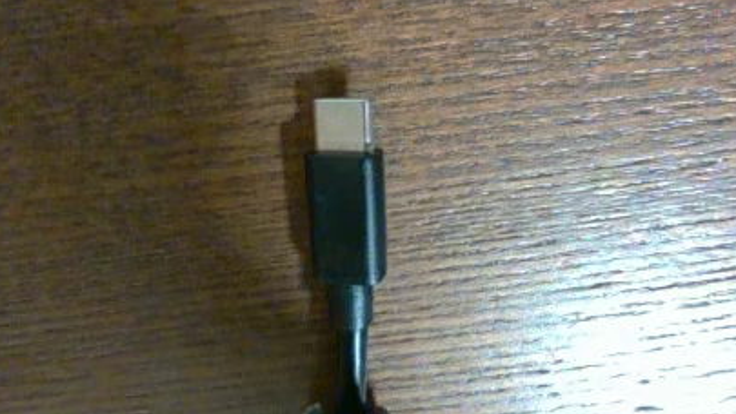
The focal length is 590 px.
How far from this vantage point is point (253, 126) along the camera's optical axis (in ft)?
0.27

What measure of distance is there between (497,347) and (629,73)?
0.05m

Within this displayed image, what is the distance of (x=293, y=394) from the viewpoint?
0.10 metres

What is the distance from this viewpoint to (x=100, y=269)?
0.09 meters

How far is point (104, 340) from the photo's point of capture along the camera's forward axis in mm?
90

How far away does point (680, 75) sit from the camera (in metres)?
0.08

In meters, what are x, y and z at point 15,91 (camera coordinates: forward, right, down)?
(0.078, -0.048, -0.016)

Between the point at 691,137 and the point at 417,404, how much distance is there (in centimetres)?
5.9

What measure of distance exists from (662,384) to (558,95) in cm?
5.3

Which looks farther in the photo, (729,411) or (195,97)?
(729,411)

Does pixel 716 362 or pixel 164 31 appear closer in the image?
pixel 164 31

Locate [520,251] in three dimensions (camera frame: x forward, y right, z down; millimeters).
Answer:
(90, 23, 7)

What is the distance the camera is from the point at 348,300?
8.5cm

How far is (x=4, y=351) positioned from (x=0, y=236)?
0.063ft

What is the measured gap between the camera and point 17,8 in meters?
0.07

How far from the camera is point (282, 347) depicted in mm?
92

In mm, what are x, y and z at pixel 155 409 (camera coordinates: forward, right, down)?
(94, -35, 33)

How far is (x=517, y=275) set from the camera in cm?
9.1

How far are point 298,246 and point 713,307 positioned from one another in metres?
0.07
